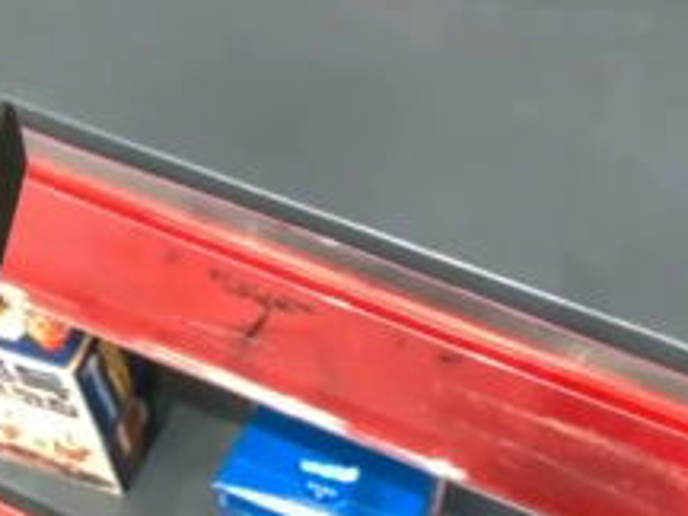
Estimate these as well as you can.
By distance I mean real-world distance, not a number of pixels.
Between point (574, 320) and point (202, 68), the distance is 11cm.
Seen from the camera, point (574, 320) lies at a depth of 23cm.
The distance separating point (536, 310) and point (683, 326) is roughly 3cm.
